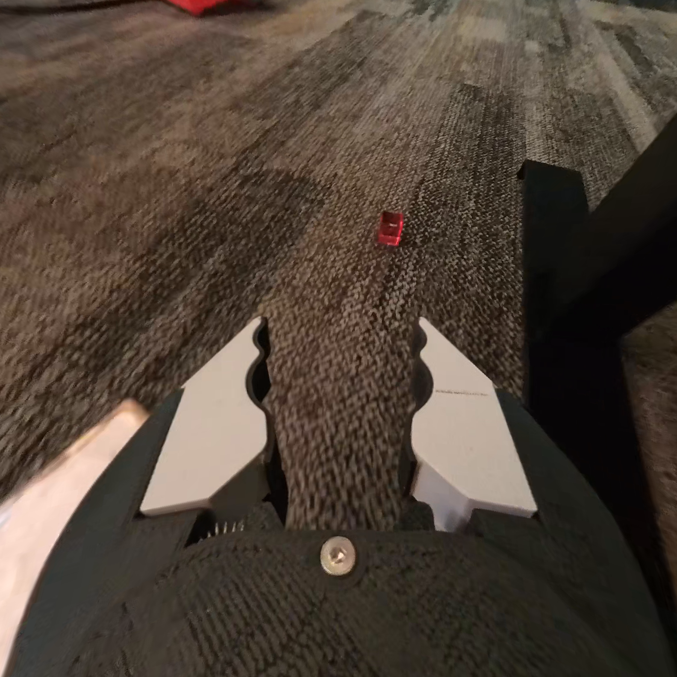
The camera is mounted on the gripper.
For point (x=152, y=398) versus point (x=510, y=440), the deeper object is point (x=152, y=398).
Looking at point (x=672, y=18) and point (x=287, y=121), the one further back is point (x=672, y=18).
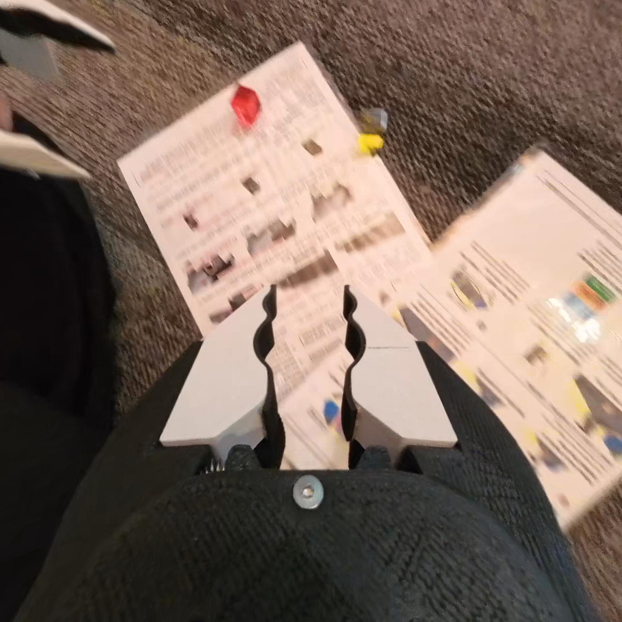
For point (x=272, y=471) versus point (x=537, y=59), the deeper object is point (x=537, y=59).
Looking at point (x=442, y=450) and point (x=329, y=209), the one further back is point (x=329, y=209).
